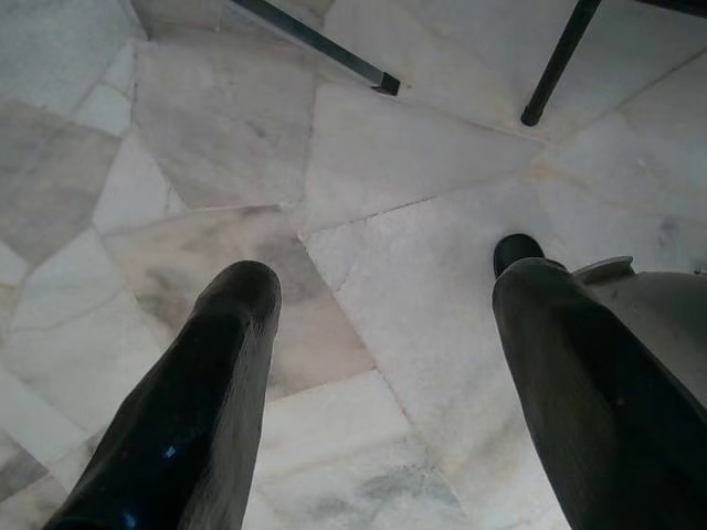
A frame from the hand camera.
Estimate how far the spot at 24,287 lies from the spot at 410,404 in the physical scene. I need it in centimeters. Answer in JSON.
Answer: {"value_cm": 66.5}
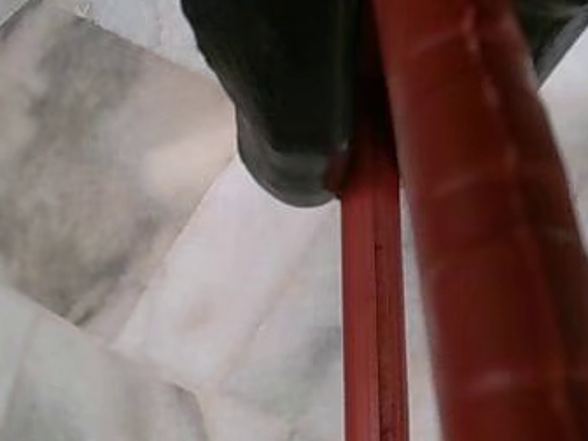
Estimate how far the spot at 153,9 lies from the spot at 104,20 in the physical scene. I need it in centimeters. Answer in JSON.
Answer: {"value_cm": 5.3}
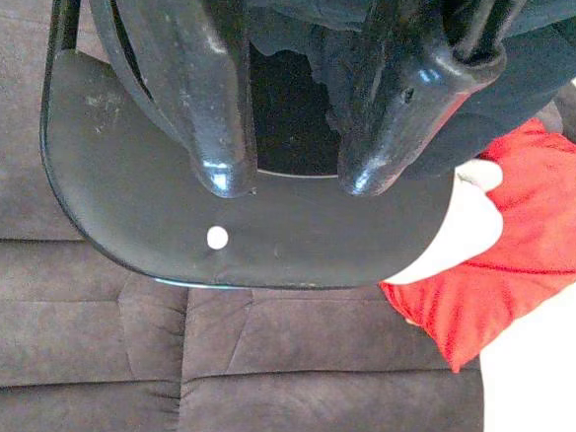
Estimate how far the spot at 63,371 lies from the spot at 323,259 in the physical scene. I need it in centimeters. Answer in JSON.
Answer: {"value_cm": 68.0}
